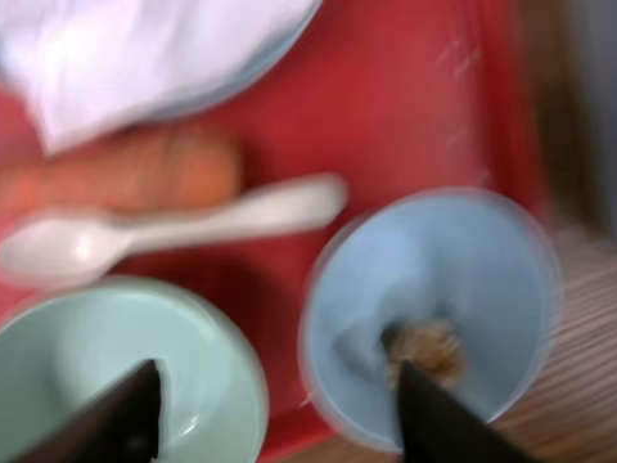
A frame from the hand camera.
What distance lies between the carrot and the tips of the gripper? Tell me briefly. Answer: 4.5 in.
Quick check: fingertips to the white spoon, along the approach axis, how far? Tell me briefly. Answer: Something like 3.9 in.
Is the white spoon leftward or rightward of the gripper? Tell me briefly. Answer: The white spoon? left.
